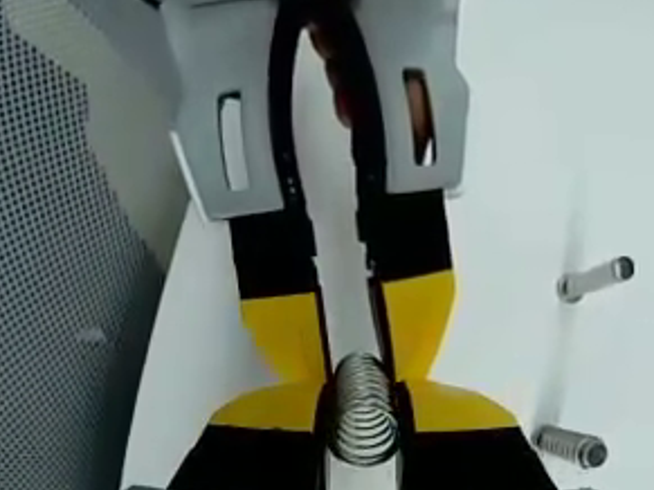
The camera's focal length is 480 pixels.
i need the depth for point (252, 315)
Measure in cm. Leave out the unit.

12.4

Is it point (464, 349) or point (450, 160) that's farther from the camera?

point (464, 349)

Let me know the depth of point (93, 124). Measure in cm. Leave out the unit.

22.2

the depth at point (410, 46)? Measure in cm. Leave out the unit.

11.9

